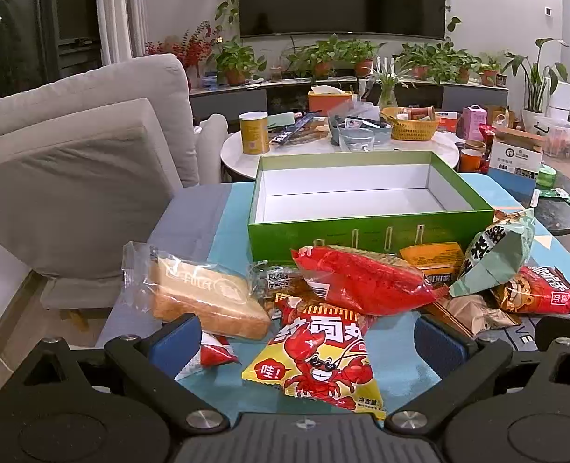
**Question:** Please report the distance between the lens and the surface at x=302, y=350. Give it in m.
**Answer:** The camera is 0.222 m from the surface at x=302, y=350.

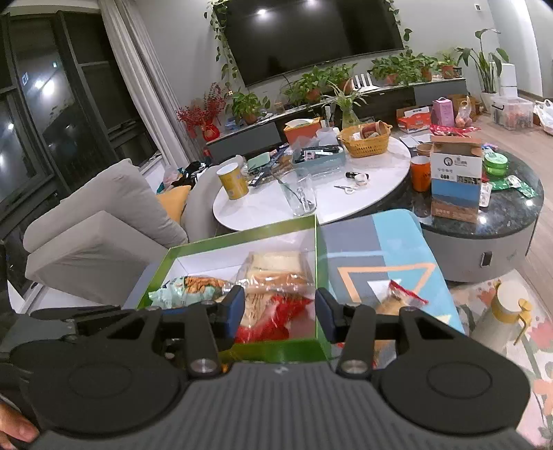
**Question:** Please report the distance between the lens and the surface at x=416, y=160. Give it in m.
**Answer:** The camera is 0.701 m from the surface at x=416, y=160.

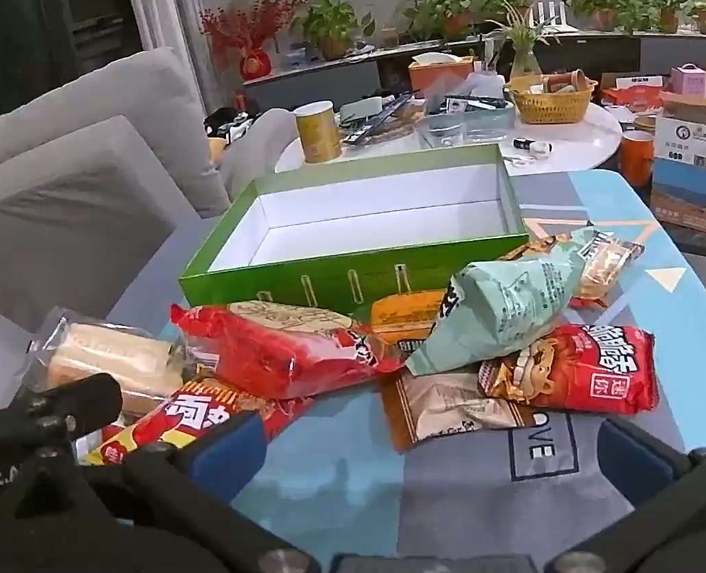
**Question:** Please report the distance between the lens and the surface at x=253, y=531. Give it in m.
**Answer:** The camera is 0.065 m from the surface at x=253, y=531.

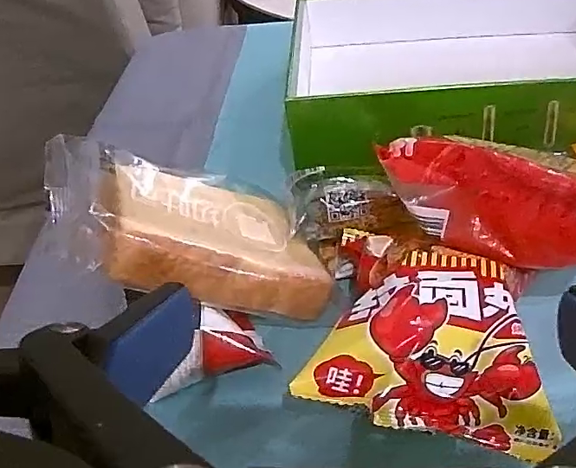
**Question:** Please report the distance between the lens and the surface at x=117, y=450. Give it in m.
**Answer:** The camera is 0.070 m from the surface at x=117, y=450.

